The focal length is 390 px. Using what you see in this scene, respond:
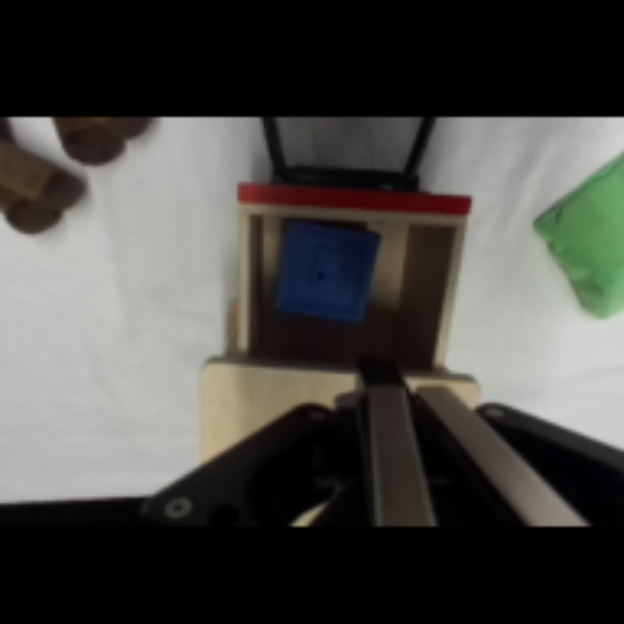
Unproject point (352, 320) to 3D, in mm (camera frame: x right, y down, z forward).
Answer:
(25, 5, 249)

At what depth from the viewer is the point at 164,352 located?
12.70 inches

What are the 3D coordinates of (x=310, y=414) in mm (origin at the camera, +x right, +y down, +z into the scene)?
(-1, 29, 111)

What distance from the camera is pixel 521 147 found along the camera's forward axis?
27.5cm

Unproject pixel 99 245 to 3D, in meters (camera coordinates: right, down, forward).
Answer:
(-0.158, -0.049, 0.289)

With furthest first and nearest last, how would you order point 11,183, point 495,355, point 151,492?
point 151,492
point 495,355
point 11,183

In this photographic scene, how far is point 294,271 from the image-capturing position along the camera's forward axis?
0.781ft

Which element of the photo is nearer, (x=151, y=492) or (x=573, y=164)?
(x=573, y=164)

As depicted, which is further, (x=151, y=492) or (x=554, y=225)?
(x=151, y=492)

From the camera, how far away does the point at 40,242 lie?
28.6 centimetres

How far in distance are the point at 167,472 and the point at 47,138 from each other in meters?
0.294

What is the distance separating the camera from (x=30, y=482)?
36.8cm

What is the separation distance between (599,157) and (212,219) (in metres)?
0.271

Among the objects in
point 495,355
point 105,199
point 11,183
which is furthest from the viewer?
point 495,355

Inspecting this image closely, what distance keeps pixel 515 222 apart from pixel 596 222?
0.159 feet

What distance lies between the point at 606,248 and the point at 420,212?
15.4cm

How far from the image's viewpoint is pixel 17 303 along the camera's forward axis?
0.303m

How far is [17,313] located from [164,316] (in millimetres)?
115

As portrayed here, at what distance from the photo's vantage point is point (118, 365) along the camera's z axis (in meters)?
0.325

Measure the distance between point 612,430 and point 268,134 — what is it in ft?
1.288

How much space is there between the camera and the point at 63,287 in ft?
0.982

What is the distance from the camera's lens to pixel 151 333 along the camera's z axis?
31.6 cm

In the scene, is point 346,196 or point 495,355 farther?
point 495,355
